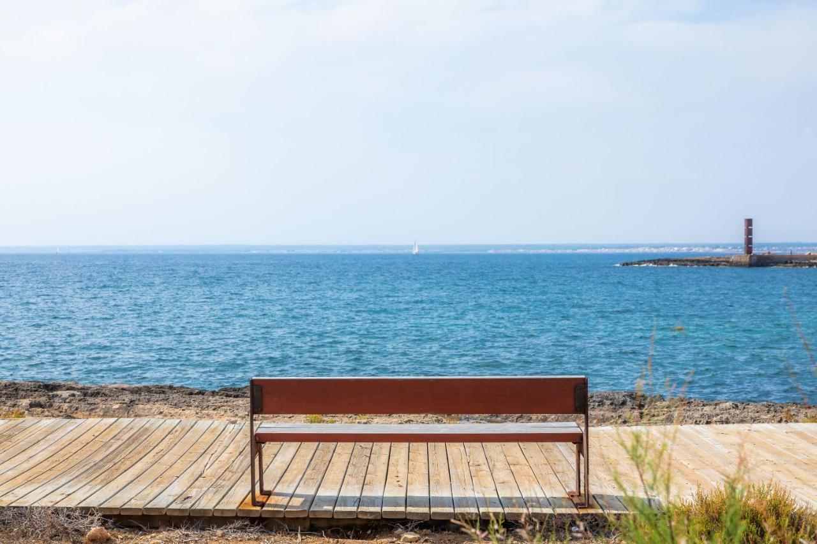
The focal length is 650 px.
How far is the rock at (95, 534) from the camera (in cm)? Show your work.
Opposite edges: (84, 536), (111, 536)
True size: about 15.8 cm
Size in the image = 111 - 84 = 27 px
Depth = focal length * true size / size in the image = 650 * 15.8 / 27 = 380.4 cm
